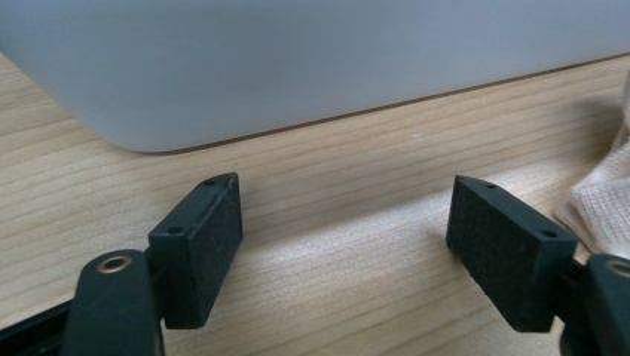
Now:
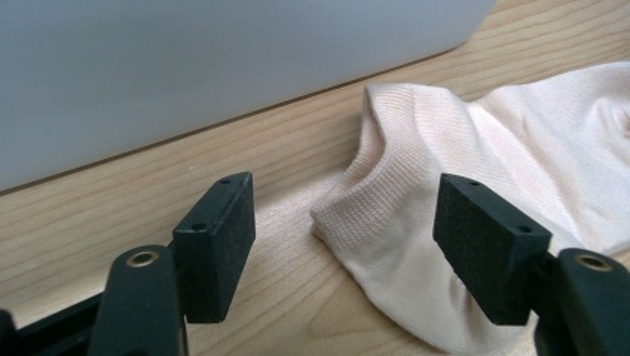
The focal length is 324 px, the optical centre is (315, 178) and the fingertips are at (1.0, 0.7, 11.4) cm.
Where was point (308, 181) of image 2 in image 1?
[538, 164]
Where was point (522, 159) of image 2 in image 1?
out of view
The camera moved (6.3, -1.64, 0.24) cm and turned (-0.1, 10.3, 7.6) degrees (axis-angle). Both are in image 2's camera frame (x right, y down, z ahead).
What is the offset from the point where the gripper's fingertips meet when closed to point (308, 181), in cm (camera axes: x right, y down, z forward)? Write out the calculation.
In image 1: (538, 164)
Lens distortion: small
Without the rotation = (538, 164) rotated by (0.1, -10.3, -7.6) degrees = (458, 142)
Shift in x = 458 - 308 = 150 px
Pixels from centre = 458 - 315 = 143 px
Depth = (focal length · move right - pixels from centre · move ahead) / shift = (324 · 6.3 - 143 · 0.24) / 150 = (2041.2 - 34.32) / 150 = 2006.88 / 150 = 13.4 cm
Right of the camera = (x - centre x) · depth / focal length = (308 - 315) · 13.4 / 324 = -0.3 cm
Down from the camera = (y - centre y) · depth / focal length = (181 - 178) · 13.4 / 324 = 0.1 cm
From the fingertips = (right, down, depth) - fingertips = (-0.3, 0.1, 13.4) - (1.0, 0.7, 11.4) = (-1.3, -0.6, 2.0) cm
Between the fingers? no
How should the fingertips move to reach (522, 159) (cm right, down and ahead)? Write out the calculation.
In image 1: out of view, so can't triangulate
Estimated depth ≈ 13.8 cm
Right of the camera = (x - centre x) · depth / focal length = (522 - 315) · 13.8 / 324 = 8.8 cm
Down from the camera = (y - centre y) · depth / focal length = (159 - 178) · 13.8 / 324 = -0.8 cm
From the fingertips = (right, down, depth) - fingertips = (8.8, -0.8, 13.8) - (1.0, 0.7, 11.4) = (7.8, -1.5, 2.4) cm
Between the fingers? no
